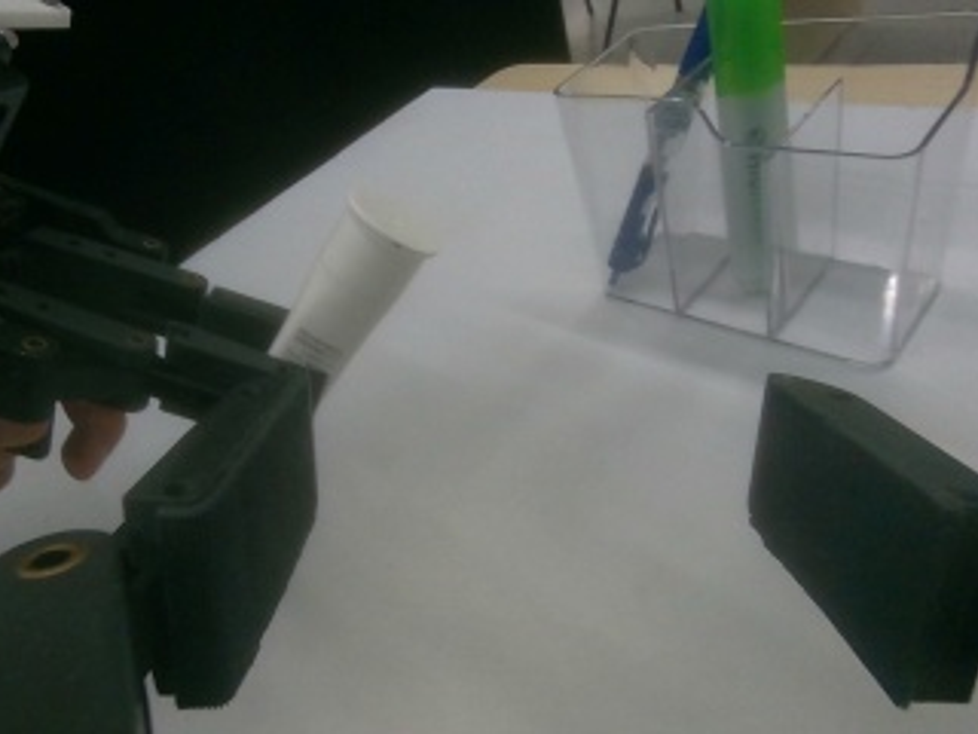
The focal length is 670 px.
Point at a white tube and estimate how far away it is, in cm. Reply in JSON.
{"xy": [380, 243], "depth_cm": 16.3}
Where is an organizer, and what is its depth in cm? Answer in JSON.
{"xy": [857, 178], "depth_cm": 19.5}
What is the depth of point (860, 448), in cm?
7.6
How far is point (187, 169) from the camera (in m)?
1.015
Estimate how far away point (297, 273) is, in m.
0.431
